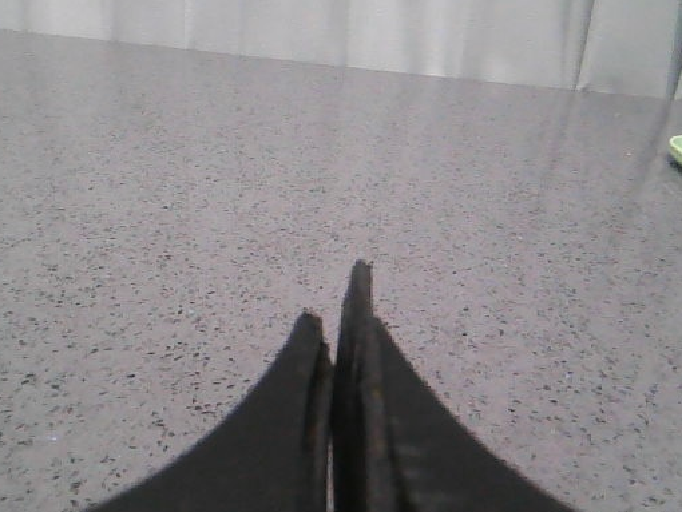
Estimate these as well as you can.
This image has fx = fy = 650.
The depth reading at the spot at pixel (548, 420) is 0.237 meters.
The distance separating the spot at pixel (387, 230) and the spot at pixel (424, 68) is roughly 0.438 meters.
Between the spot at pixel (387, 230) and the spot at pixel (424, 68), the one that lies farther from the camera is the spot at pixel (424, 68).
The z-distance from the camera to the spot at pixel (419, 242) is 0.352 meters.
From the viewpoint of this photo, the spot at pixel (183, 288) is 0.293 meters away.
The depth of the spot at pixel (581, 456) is 0.223 meters.
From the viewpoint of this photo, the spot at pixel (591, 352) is 0.277 meters away.
